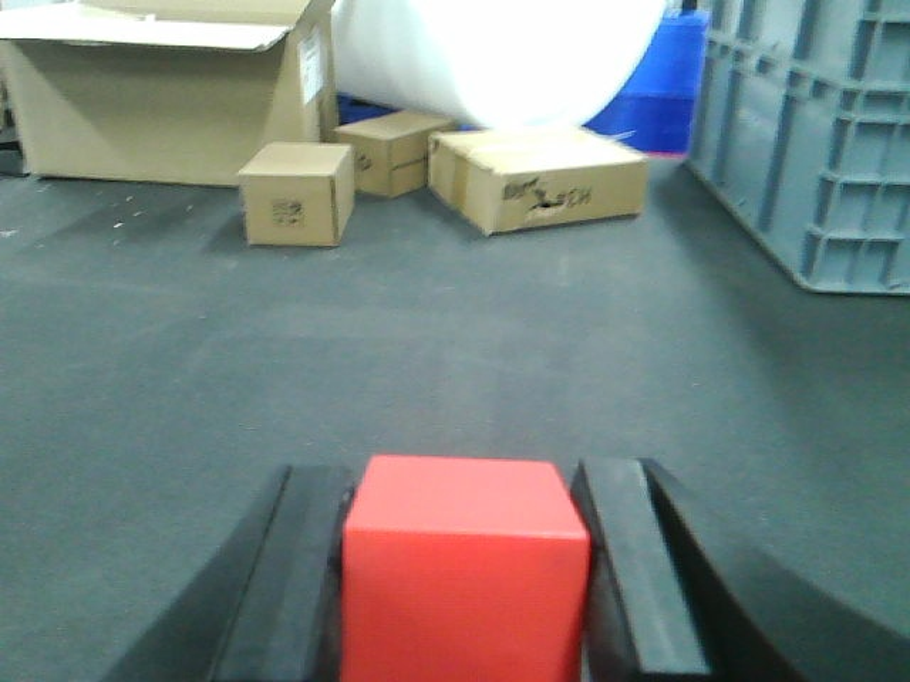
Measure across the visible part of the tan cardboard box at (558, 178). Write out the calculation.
Real span ≈ 31.1 cm
Opposite edges: (431, 186), (645, 174)
Apparent span = sqrt((645 - 431)^2 + (186 - 174)^2) = 214 px
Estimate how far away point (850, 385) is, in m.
0.613
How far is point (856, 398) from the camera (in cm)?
59.5
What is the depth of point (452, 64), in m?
1.064
